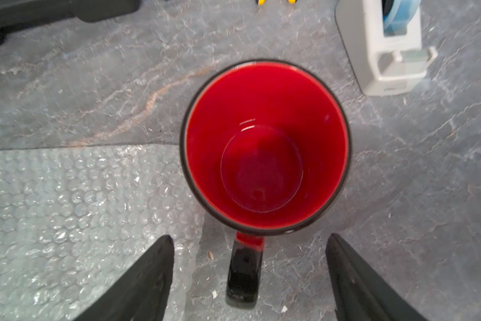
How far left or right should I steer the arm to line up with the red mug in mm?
About 11mm right.
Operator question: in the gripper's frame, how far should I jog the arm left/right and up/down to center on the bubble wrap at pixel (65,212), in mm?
It's 169mm left and 54mm down in the gripper's frame.
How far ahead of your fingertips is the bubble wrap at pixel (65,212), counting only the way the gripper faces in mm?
Around 72mm to go.
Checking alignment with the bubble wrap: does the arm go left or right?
Easy: left.
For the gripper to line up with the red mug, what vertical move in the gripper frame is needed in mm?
It's 7mm up.
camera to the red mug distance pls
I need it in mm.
Around 179mm.
